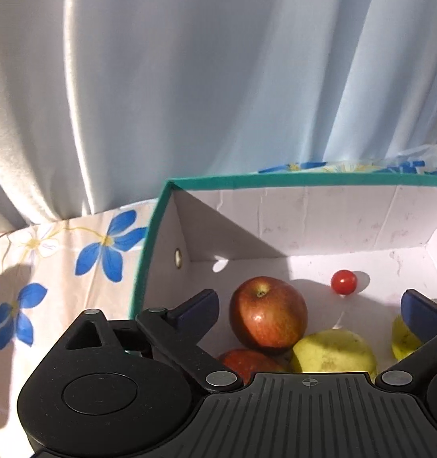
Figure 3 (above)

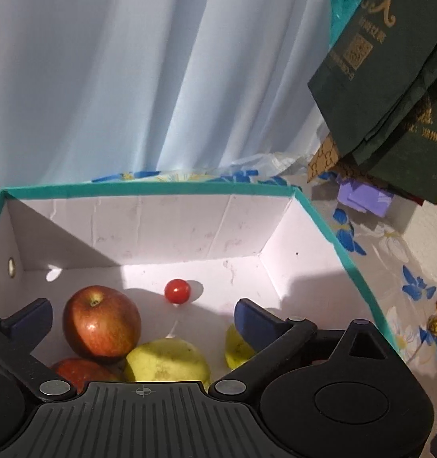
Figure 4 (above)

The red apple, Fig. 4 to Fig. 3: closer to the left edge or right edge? right edge
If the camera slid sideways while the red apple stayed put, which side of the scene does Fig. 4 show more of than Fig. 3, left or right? right
